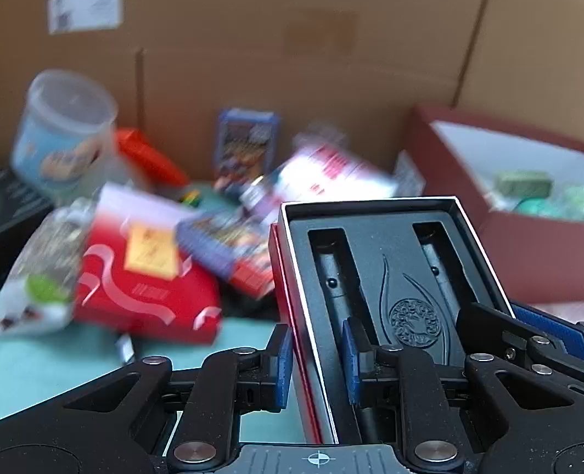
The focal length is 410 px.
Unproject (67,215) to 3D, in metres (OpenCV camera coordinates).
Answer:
(-0.181, -0.017, 0.295)

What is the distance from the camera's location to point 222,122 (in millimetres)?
397

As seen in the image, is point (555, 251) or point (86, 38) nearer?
point (555, 251)

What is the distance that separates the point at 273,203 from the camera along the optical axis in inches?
13.69

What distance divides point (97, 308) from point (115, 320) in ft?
0.048

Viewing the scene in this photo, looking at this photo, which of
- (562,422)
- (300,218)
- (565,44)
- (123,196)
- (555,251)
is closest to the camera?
(562,422)

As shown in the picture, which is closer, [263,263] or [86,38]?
[263,263]

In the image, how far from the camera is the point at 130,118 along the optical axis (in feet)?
1.310

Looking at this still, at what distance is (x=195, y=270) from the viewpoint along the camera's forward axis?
30.8 centimetres

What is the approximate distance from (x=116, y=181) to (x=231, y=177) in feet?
0.420

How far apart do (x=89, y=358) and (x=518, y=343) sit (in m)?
0.260

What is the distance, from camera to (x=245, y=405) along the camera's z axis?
9.7 cm

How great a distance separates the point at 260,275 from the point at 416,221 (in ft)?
0.425

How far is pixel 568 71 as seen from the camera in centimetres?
37.7

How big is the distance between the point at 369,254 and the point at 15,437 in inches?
5.93

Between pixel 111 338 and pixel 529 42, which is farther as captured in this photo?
pixel 529 42

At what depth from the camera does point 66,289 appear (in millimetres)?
252

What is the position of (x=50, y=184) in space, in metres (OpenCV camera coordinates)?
(-0.233, -0.049, 0.343)

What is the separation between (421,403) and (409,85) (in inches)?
15.32

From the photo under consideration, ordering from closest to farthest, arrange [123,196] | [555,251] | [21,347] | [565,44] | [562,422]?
[562,422] → [21,347] → [555,251] → [123,196] → [565,44]

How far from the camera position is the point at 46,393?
222 mm

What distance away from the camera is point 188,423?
0.070m

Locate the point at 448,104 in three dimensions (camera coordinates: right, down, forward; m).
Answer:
(0.171, -0.147, 0.414)
